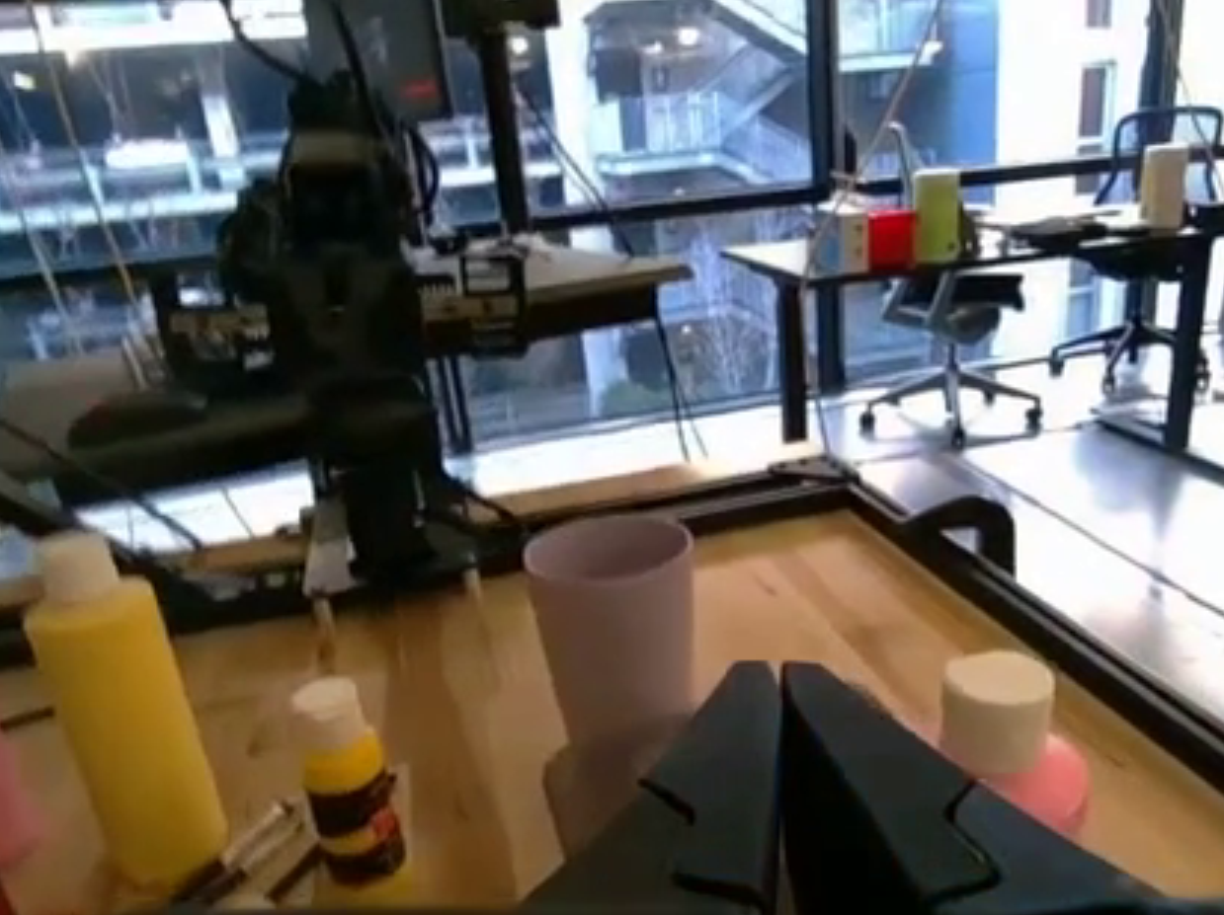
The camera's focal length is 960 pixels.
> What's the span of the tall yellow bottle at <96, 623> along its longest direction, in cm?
17.0 cm
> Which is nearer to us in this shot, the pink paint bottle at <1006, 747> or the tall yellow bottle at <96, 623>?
The pink paint bottle
